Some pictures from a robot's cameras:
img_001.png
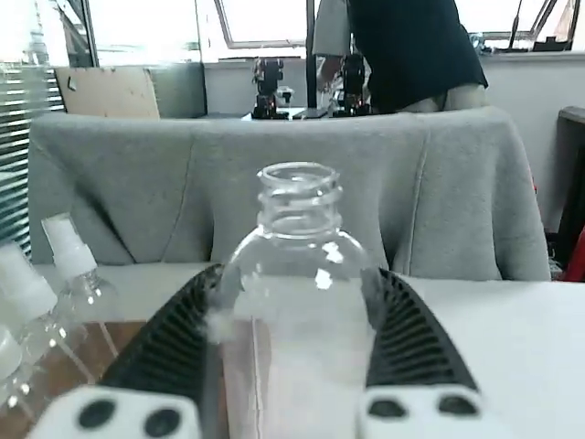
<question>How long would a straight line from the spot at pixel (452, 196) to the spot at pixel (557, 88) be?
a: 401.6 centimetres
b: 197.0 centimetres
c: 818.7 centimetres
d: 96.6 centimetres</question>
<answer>b</answer>
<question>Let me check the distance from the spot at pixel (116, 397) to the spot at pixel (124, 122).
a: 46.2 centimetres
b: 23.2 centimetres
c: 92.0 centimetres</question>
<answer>a</answer>
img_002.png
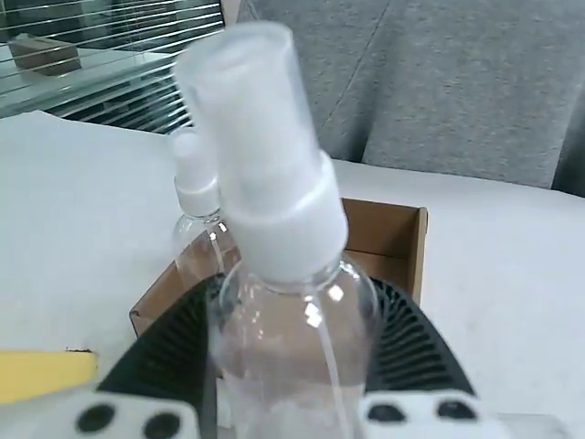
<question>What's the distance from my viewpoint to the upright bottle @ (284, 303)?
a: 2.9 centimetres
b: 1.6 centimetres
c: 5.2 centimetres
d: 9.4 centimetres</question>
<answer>d</answer>
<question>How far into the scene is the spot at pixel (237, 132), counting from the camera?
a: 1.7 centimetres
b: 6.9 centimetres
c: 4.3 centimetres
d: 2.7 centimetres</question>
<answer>b</answer>
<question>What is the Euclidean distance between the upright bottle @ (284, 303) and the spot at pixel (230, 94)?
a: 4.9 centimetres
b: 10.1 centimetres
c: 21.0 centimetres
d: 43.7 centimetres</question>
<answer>a</answer>
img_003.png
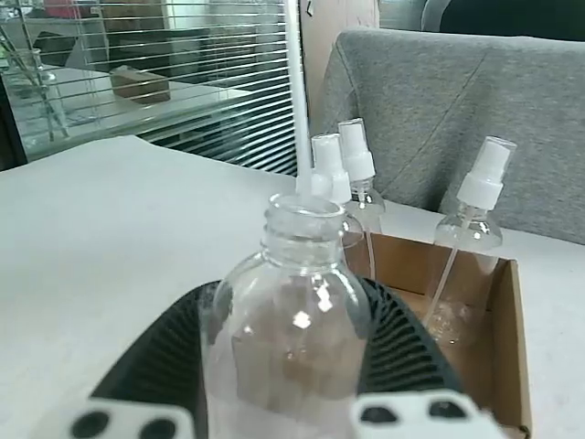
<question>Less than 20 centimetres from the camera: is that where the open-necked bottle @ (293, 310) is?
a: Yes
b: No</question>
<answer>a</answer>
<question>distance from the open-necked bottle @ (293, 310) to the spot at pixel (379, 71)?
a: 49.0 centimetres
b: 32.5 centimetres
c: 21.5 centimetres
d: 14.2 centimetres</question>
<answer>a</answer>
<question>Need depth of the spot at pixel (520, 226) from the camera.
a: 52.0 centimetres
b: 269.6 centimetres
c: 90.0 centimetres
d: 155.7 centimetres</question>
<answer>a</answer>
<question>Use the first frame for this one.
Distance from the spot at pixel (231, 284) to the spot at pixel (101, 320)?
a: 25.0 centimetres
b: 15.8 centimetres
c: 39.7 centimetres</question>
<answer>a</answer>
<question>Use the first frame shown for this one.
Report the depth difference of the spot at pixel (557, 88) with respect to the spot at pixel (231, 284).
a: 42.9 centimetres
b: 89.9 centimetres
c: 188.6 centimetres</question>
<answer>c</answer>
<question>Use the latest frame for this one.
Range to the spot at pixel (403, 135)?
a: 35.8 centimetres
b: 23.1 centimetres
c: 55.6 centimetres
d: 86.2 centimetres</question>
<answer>c</answer>
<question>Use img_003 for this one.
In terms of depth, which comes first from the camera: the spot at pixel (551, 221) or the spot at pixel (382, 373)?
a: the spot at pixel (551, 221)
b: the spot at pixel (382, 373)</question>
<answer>b</answer>
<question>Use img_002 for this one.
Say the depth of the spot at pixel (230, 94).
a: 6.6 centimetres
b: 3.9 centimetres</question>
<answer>a</answer>
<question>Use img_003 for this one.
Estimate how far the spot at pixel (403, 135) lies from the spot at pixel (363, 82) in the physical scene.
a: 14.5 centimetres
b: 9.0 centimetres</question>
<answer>b</answer>
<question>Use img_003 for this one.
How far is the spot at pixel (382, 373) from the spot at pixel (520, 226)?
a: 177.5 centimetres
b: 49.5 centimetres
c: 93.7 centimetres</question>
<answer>b</answer>
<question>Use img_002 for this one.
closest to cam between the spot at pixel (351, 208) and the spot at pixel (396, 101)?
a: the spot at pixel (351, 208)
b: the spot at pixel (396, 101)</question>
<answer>a</answer>
